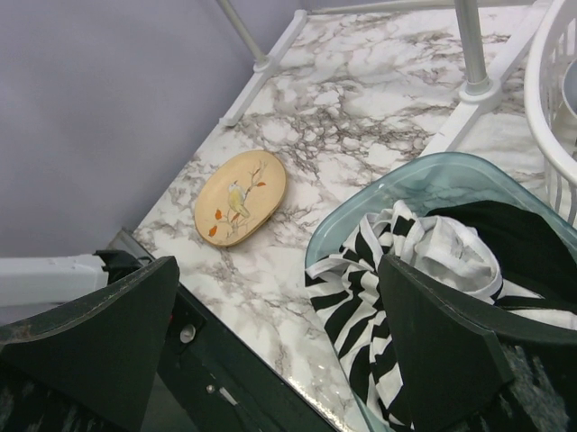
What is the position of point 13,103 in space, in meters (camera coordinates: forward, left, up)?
(0.610, 0.485, 0.199)

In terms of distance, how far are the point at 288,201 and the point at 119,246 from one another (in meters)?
0.435

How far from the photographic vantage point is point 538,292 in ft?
0.940

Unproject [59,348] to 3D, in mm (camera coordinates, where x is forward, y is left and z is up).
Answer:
(73, 48, -27)

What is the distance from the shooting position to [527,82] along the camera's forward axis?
31.9cm

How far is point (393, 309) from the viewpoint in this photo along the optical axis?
128 millimetres

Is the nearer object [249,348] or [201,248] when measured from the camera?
[249,348]

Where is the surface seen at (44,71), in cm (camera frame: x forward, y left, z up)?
(62.4, 44.0, 26.2)

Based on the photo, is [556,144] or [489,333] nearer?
[489,333]

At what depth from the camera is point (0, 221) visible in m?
0.657

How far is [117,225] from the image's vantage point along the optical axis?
0.813 m

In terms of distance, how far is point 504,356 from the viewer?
62mm

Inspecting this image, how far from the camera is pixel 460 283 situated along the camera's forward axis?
0.291 m

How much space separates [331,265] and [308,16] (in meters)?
0.759

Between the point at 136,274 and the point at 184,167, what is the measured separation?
756 millimetres

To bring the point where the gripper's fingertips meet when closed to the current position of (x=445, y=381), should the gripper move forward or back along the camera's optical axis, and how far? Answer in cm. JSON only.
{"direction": "back", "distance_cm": 6.4}

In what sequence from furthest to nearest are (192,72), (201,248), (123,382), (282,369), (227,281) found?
(192,72) → (201,248) → (227,281) → (282,369) → (123,382)

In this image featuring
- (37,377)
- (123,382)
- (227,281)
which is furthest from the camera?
(227,281)

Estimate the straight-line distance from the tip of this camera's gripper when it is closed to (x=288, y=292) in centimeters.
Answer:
38.7

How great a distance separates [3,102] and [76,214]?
24.2 cm

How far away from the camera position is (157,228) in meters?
0.766

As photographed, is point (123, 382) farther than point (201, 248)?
No

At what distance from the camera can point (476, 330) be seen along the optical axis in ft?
0.234

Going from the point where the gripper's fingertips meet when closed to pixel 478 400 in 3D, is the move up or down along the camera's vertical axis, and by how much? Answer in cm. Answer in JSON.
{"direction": "down", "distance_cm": 1.7}

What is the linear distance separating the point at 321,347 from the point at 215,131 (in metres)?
0.582

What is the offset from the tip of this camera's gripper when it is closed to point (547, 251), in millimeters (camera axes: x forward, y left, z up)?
(155, -229, -10)

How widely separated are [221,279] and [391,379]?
38.2 centimetres
